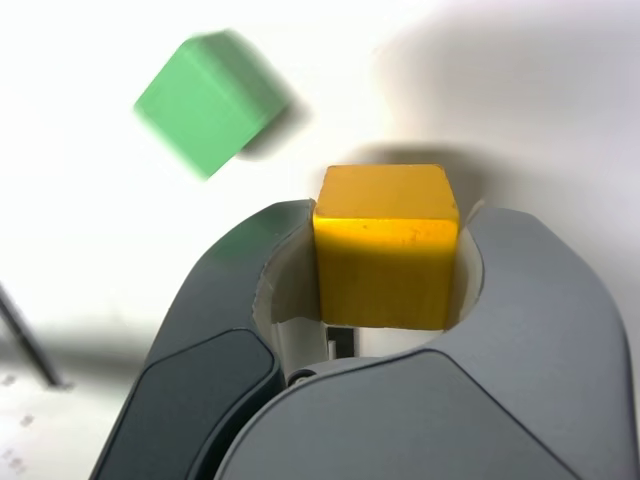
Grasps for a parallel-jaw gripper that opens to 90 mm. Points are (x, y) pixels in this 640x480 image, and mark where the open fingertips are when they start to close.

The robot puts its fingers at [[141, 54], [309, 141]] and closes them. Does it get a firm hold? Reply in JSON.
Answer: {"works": true}

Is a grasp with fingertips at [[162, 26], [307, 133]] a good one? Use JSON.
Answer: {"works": true}

